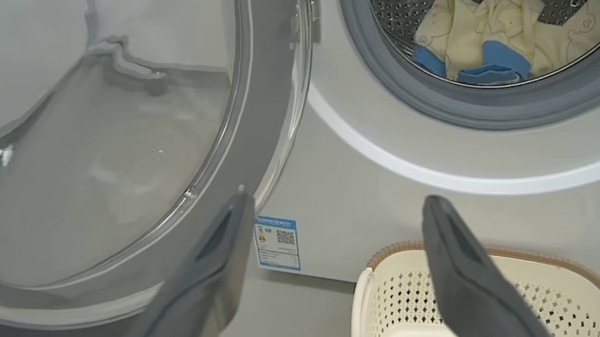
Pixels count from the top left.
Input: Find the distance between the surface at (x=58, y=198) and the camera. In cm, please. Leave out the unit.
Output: 27.8
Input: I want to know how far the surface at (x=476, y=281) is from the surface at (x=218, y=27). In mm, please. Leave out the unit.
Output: 308
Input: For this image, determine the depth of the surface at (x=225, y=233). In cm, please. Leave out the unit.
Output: 9.4
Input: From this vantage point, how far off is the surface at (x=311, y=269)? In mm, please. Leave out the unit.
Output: 678
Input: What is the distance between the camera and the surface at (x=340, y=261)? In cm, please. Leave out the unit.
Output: 65.2
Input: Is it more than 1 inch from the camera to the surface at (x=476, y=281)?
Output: Yes
